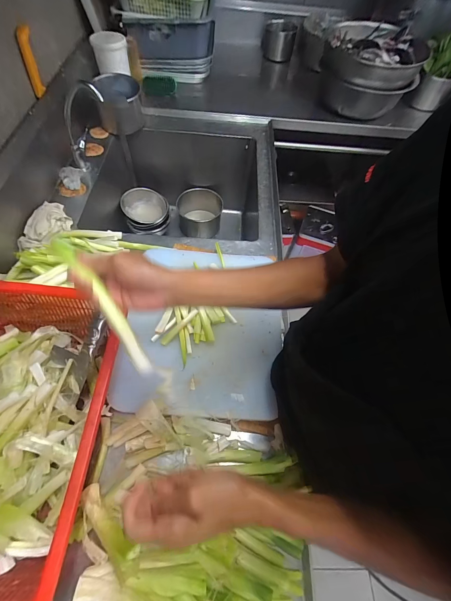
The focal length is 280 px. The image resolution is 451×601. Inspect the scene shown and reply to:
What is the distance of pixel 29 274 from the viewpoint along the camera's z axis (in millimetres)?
627

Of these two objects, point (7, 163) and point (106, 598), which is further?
point (7, 163)

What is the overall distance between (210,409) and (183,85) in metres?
1.262

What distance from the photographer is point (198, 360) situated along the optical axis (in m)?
0.576

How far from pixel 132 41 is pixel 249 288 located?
1.158 metres

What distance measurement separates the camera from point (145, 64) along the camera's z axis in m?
1.078

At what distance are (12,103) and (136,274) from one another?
2.357 feet

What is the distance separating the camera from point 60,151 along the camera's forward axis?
2.772 ft

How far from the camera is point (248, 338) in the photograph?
1.998 feet

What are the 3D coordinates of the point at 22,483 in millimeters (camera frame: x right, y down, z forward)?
(-297, 268, 412)

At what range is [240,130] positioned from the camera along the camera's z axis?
1065mm

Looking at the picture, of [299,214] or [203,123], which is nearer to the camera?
[203,123]

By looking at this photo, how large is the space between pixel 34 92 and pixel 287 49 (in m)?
1.111

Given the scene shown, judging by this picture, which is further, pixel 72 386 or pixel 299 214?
pixel 299 214

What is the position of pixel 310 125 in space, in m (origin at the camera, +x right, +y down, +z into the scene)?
(0.343, -0.703, 1.131)

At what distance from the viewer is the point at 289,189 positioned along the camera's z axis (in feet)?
5.303

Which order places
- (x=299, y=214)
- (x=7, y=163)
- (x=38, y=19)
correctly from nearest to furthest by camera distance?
(x=7, y=163) < (x=38, y=19) < (x=299, y=214)

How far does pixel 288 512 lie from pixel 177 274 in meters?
0.281

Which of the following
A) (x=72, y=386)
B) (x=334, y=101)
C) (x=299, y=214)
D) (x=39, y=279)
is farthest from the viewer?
(x=299, y=214)

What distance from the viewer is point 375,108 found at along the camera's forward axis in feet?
3.590

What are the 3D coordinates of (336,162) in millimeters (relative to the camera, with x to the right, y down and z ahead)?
(669, -832, 1696)

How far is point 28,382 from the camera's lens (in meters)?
0.468

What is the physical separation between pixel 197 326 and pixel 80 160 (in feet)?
2.248
